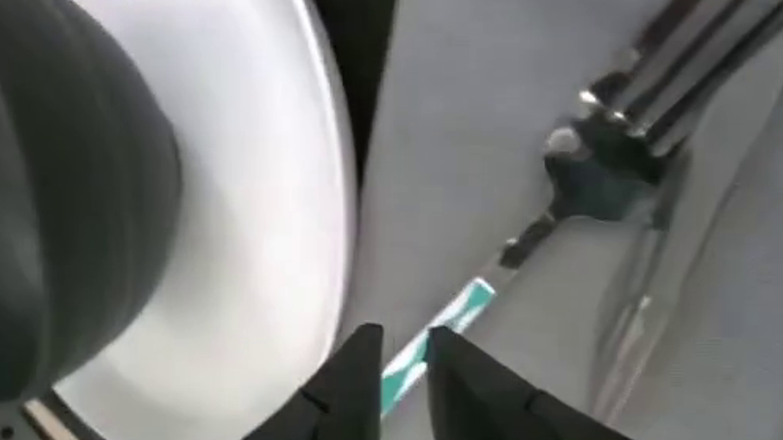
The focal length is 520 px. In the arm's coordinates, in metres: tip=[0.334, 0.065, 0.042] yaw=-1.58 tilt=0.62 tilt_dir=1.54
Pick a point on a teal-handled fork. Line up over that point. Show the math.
Teal-handled fork: at (583, 163)
Where the gripper would land: (486, 295)
Gap right in the image ≈ 0.020 m
Gap up in the image ≈ 0.037 m
Image right, in the arm's axes = (cos(yaw), sin(yaw)) = (cos(-1.58), sin(-1.58)) = (-0.009, -1.000)
Image up, in the arm's axes = (-sin(yaw), cos(yaw)) = (1.000, -0.009)
Move = gap right × image right + gap up × image up = 0.020 × (-0.009, -1.000) + 0.037 × (1.000, -0.009) = (0.037, -0.020) m
New position = tip + move = (0.334, 0.065) + (0.037, -0.020) = (0.371, 0.045) m
Length of the move = √(0.037² + (-0.020)²) = 0.042 m
Lined up before the move (within 0.02 m)? 0.042 ≥ 0.02, so no
